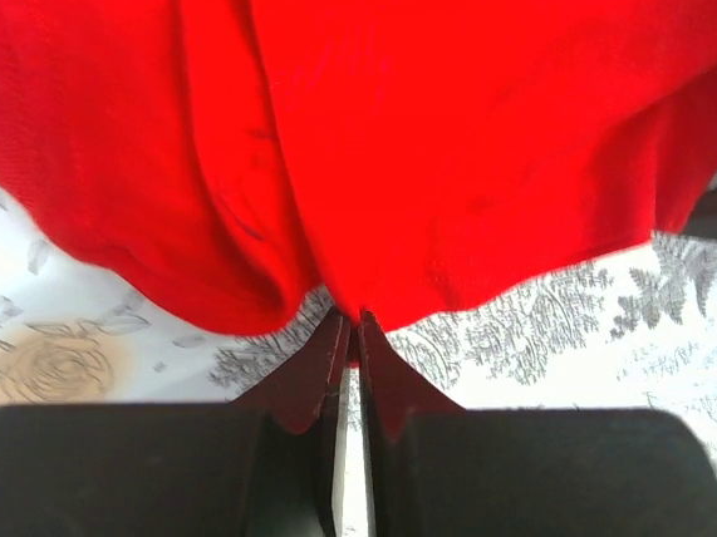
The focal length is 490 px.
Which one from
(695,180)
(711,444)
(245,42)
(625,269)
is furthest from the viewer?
(711,444)

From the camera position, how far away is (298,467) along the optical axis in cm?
4.8

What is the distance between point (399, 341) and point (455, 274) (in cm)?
3.0

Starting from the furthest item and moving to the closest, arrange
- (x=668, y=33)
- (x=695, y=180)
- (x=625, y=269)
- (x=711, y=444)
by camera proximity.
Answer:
(x=711, y=444) → (x=625, y=269) → (x=695, y=180) → (x=668, y=33)

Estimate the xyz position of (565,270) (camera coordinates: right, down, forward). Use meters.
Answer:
(0.073, 0.001, 0.174)

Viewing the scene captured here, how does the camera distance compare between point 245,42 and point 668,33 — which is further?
point 668,33

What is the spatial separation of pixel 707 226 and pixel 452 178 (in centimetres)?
9.5

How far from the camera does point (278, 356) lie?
151 mm

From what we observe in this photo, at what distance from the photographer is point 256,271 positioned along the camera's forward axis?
0.131m

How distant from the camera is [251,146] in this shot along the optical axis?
0.120 metres

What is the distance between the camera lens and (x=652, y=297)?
195 millimetres

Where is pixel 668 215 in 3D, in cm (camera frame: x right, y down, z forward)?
(10.6, -1.8, 16.7)

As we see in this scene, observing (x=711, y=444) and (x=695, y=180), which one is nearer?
(x=695, y=180)

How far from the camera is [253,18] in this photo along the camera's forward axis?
0.357 ft

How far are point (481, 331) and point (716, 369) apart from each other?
139 millimetres

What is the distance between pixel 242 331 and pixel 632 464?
117 mm

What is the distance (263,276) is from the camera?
13.1cm

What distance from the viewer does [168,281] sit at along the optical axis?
0.125 metres

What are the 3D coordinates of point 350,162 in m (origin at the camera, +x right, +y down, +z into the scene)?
(-0.002, -0.028, 0.127)

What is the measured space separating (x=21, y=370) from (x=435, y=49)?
13.5cm

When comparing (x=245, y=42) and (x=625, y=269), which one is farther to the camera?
(x=625, y=269)

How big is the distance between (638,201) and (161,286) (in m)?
0.146

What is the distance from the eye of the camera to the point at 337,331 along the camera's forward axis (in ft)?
0.399
